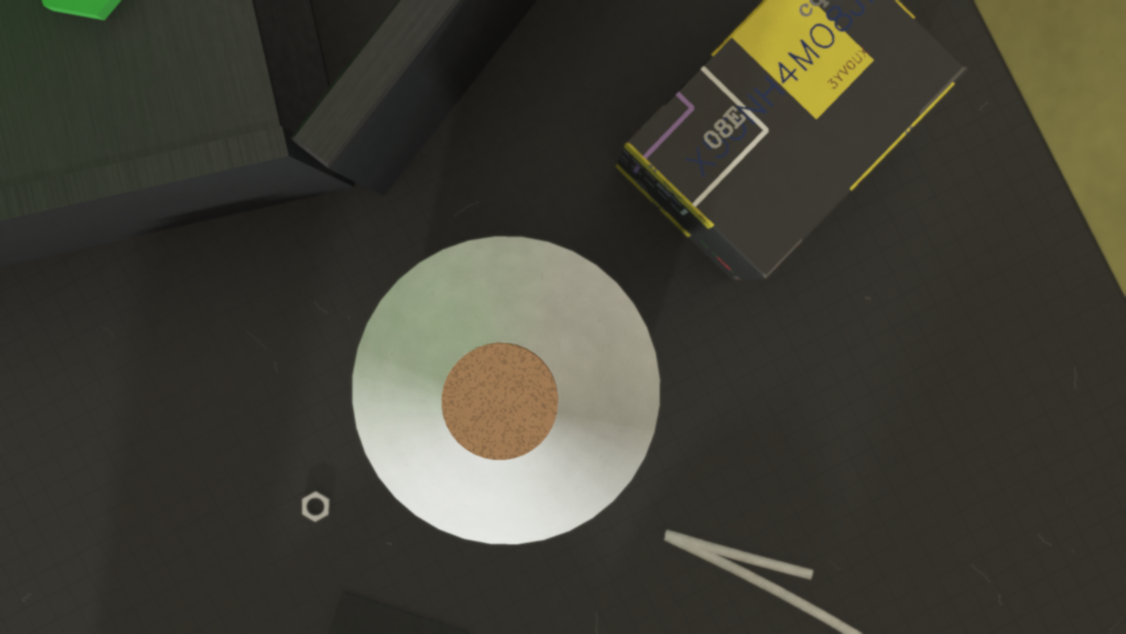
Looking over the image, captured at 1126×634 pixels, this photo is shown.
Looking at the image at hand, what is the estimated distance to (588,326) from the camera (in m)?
0.744

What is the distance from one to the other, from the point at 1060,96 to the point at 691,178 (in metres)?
1.092

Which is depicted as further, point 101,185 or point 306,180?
point 306,180

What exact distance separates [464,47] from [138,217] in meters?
0.123

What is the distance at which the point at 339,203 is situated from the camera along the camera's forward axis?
39.49 inches

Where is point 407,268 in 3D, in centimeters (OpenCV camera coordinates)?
(-5.8, -1.8, 100.3)

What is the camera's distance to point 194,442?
3.294 feet

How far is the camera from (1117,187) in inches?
73.98

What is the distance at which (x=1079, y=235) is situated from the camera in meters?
1.003

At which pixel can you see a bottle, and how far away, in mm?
(506, 389), 693 mm

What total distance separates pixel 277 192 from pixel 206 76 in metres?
0.167

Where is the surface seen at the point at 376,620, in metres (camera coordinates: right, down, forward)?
(-0.069, 0.113, 1.002)

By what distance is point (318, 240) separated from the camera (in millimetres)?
1003

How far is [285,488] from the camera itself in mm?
1004

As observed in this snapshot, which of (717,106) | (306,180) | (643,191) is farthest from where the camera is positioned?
(643,191)

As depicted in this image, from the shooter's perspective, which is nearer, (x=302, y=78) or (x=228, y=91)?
(x=228, y=91)

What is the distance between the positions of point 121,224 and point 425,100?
4.44 inches

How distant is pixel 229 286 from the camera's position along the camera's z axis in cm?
100.3
